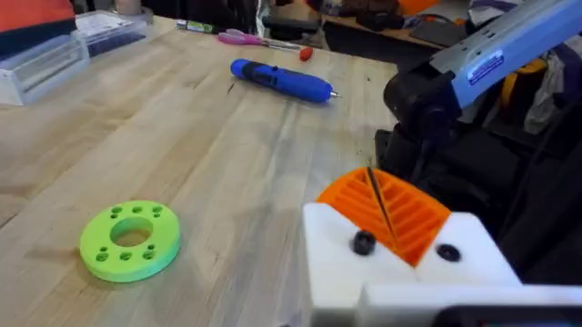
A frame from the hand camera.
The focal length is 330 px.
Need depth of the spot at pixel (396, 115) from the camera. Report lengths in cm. 41.8
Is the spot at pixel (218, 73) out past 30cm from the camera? yes
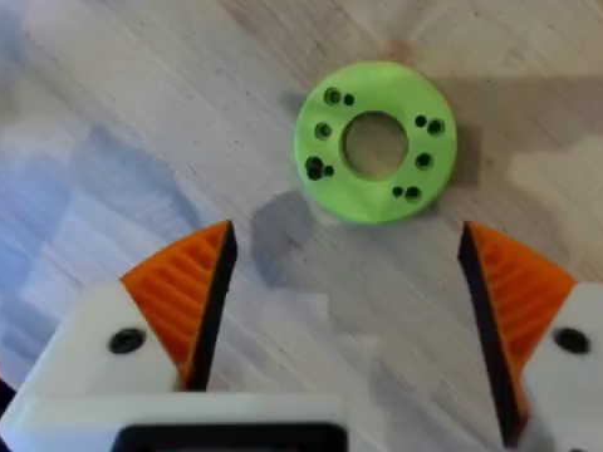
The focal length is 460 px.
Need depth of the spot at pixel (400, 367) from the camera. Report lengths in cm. 30.0
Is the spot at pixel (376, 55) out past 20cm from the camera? yes
